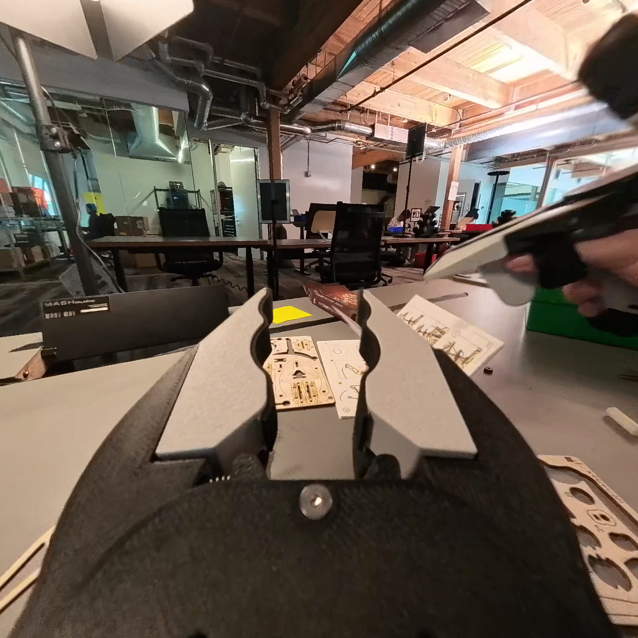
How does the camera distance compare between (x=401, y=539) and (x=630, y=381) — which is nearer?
(x=401, y=539)

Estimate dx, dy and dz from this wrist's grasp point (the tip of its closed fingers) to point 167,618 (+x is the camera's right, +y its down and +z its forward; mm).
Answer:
(-22, 57, -114)

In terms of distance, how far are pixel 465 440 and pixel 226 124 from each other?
6188 mm

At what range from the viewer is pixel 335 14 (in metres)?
2.768

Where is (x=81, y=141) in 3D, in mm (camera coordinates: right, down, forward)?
(-4163, -3104, 4687)

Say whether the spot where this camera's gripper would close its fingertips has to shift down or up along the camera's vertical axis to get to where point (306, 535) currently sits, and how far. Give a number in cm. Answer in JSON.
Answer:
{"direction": "down", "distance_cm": 5.2}

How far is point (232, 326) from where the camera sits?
0.104 metres

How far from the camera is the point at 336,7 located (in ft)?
8.814

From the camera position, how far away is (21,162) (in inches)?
173.48

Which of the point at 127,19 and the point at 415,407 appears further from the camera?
the point at 127,19

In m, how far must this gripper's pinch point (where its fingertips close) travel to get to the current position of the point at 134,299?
0.407

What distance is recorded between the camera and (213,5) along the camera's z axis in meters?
3.041

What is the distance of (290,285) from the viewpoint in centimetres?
386.7

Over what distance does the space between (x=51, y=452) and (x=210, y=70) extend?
17.068 feet

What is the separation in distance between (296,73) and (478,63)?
125.39 inches

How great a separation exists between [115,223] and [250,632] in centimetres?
644.0

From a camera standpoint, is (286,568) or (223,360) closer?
(286,568)

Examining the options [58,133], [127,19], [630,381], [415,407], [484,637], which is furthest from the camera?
[58,133]

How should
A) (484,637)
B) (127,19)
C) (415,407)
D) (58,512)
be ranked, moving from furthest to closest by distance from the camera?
(127,19)
(58,512)
(415,407)
(484,637)

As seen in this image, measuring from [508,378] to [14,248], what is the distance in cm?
601.9

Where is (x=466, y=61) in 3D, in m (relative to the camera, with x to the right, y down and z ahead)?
(2.463, -4.312, 4.484)

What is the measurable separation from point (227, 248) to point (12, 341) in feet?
8.228

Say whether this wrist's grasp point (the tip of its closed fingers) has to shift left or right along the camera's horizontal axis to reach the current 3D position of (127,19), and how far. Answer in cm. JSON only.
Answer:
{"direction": "left", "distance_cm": 28.3}

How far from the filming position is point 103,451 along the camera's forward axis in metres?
0.062

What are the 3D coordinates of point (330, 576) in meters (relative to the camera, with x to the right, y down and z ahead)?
(0.002, 0.040, 0.042)

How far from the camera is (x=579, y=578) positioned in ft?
0.146

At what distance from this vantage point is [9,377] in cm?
29.6
